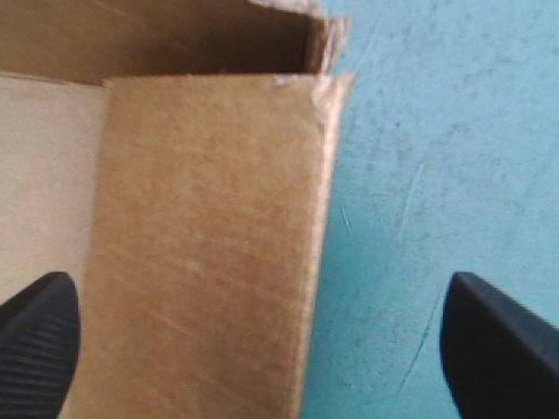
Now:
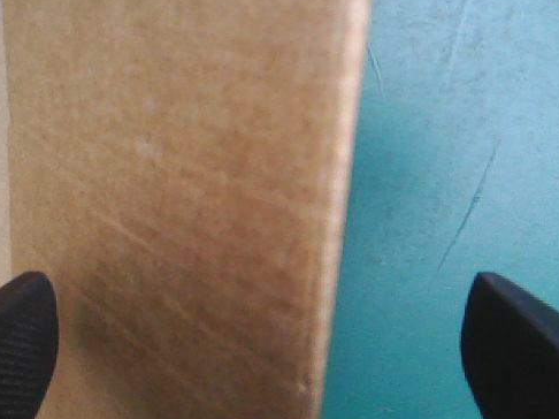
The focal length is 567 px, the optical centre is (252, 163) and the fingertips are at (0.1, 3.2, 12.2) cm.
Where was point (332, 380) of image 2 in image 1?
out of view
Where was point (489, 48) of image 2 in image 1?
[431, 216]
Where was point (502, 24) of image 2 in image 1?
[439, 199]
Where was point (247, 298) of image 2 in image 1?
[252, 364]
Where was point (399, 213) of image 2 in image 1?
[366, 343]
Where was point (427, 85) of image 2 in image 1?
[386, 241]
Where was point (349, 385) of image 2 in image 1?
out of view
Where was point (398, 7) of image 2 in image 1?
[363, 181]
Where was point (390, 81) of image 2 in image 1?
[358, 235]
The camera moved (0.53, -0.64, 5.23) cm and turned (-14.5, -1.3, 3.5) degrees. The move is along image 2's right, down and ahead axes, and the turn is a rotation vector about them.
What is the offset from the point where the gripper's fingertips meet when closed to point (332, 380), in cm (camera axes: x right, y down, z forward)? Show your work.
In image 1: out of view, so can't triangulate
Estimated depth ≈ 19.9 cm
Right of the camera = (x − centre x) × depth / focal length = (332 − 252) × 19.9 / 567 = 2.8 cm
Down from the camera = (y − centre y) × depth / focal length = (380 − 163) × 19.9 / 567 = 7.6 cm
Offset = (right, down, depth) − fingertips = (2.8, 7.6, 19.9) − (0.1, 3.2, 12.2) = (2.7, 4.4, 7.7) cm
Between the fingers? no
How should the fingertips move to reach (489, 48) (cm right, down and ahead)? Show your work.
In image 1: (431, 216)
Lens distortion: small
With the camera's turn undone = (431, 216) rotated by (14.5, 1.3, -3.5) degrees = (446, 60)
Shift in x = 446 − 489 = -43 px
Pixels from centre = 446 − 252 = 194 px
Depth = (focal length × move right − pixels from centre × move ahead) / shift = (567 × 0.53 − 194 × 5.23) / (-43) = (300.51 − 1014.62) / (-43) = -714.11 / (-43) = 16.6 cm
Right of the camera = (x − centre x) × depth / focal length = (489 − 252) × 16.6 / 567 = 6.9 cm
Down from the camera = (y − centre y) × depth / focal length = (48 − 163) × 16.6 / 567 = -3.4 cm
Offset = (right, down, depth) − fingertips = (6.9, -3.4, 16.6) − (0.1, 3.2, 12.2) = (6.8, -6.6, 4.4) cm
Between the fingers? no
